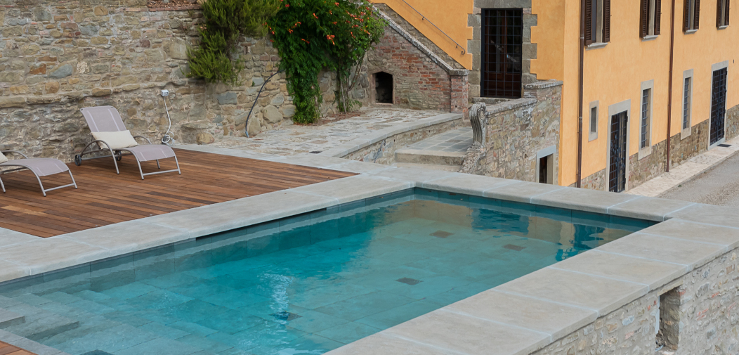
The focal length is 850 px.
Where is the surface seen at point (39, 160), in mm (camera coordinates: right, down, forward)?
(-3287, -171, 8791)

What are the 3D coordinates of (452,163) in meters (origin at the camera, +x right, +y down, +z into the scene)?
(1.14, -0.19, 11.77)

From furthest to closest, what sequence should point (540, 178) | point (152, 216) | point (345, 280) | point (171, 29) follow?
point (540, 178) → point (171, 29) → point (152, 216) → point (345, 280)

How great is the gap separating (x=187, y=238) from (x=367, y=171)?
2.83m

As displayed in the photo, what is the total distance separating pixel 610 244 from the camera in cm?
662

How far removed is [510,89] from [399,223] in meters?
7.47

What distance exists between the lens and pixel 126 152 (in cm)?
1060

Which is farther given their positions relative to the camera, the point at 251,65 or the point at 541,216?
the point at 251,65

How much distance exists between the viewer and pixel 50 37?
9.94 metres

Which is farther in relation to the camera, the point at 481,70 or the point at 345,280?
the point at 481,70

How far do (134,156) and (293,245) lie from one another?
350 cm

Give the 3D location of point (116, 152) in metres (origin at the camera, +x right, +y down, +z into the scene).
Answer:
(-2.93, -0.30, 10.13)

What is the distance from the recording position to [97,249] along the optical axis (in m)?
6.55

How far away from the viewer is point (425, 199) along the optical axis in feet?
28.5

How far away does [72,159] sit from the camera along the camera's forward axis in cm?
1032

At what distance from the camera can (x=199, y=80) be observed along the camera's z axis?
1174 centimetres

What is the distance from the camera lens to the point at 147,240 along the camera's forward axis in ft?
22.4

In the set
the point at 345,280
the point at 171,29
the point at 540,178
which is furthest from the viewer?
the point at 540,178

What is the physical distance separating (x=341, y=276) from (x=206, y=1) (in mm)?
6316

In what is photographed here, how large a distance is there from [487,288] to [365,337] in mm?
1608

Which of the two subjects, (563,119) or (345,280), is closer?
(345,280)

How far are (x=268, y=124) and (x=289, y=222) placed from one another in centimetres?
537

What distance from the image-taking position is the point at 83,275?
6346mm
